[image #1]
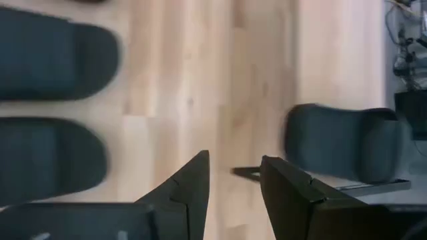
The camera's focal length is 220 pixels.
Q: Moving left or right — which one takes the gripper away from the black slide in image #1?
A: right
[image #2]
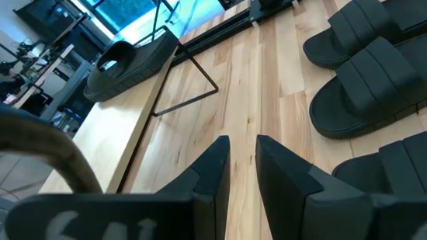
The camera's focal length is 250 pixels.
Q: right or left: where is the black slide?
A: right
